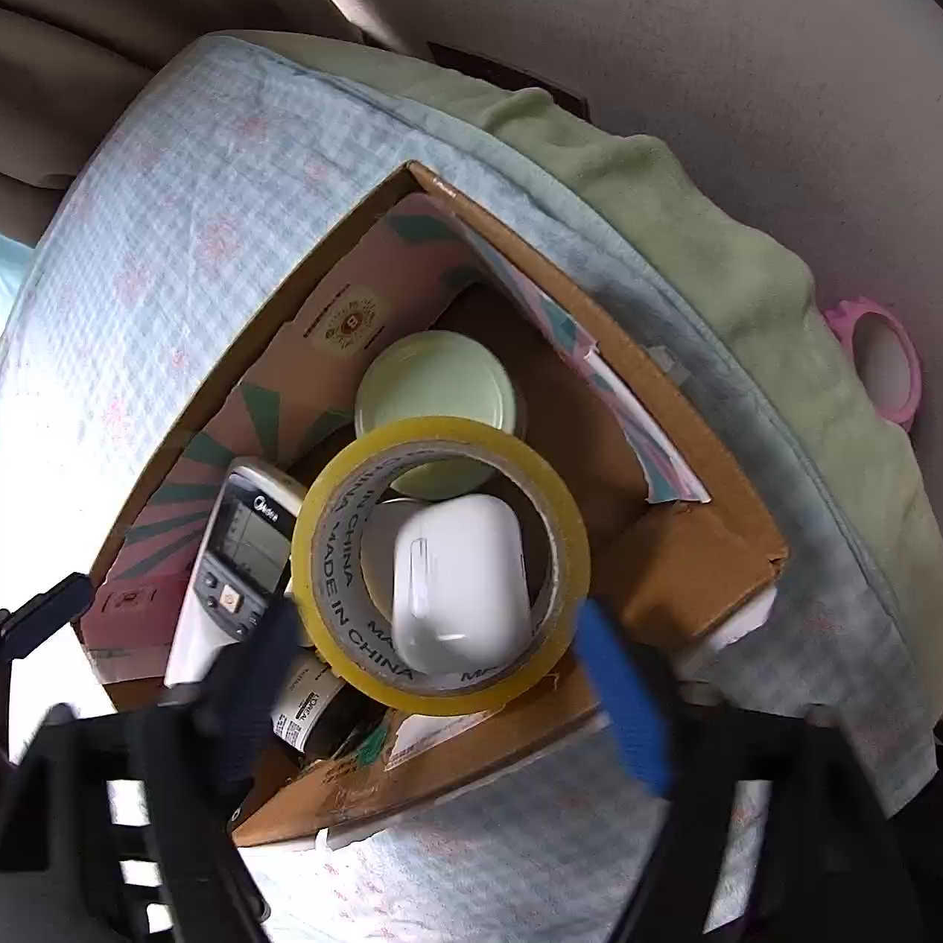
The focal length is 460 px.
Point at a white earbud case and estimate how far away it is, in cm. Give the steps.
Position in the image: (456, 579)
Edges: (446, 501), (467, 672)
Apparent size = sqrt((467 - 446)**2 + (672 - 501)**2) = 172 px
Real size ~ 5.7 cm
Depth = focal length * real size / apparent size = 460 * 5.7 / 172 = 15.2 cm
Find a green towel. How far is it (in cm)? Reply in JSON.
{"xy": [694, 221], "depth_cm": 19.0}
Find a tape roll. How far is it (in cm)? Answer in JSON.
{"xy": [434, 429], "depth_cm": 13.6}
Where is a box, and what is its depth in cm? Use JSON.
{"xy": [694, 570], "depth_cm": 12.3}
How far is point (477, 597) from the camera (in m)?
0.138
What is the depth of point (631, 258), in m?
0.183
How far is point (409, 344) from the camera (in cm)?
18.1
